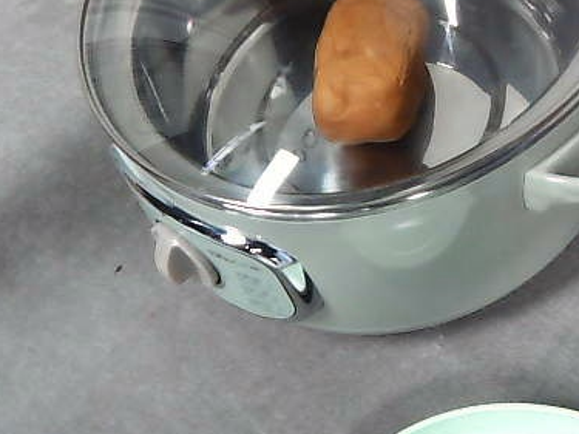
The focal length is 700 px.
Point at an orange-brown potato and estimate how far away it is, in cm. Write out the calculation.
Pixel: (371, 73)
Endpoints: (315, 62), (423, 62)
Size in the image = 423 - 315 = 108 px
True size ≈ 5.2 cm
Depth = focal length · true size / size in the image = 700 · 5.2 / 108 = 33.7 cm
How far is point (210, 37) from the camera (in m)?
0.399
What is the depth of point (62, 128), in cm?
49.9
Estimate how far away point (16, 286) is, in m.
0.454
